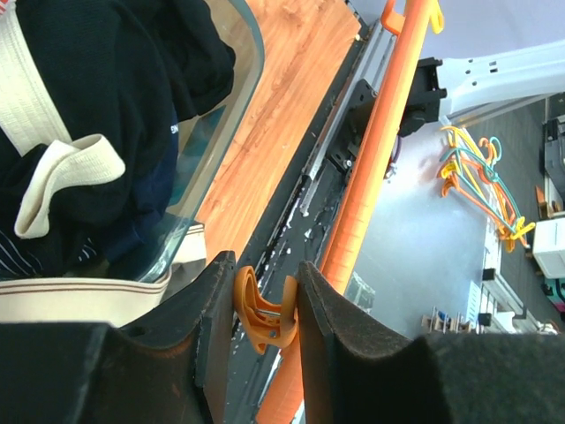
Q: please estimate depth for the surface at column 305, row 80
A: 58.0 cm
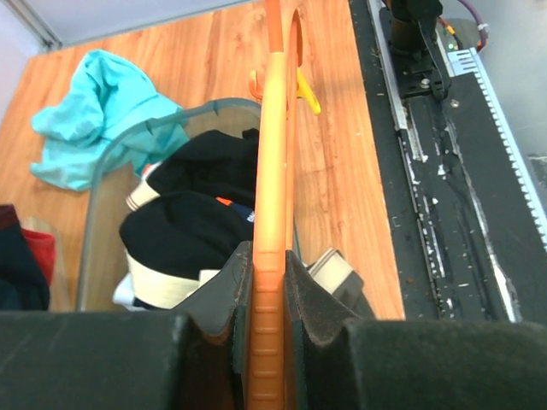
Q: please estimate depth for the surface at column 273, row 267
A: 12.0 cm
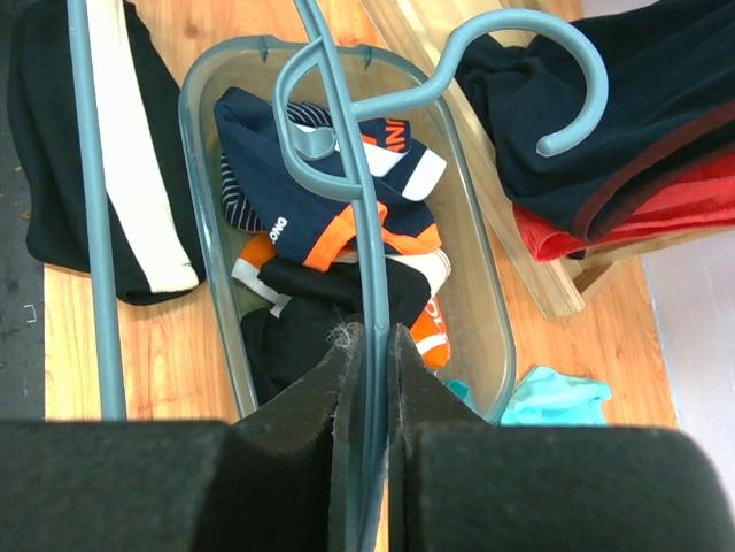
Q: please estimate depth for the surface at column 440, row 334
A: 45.4 cm
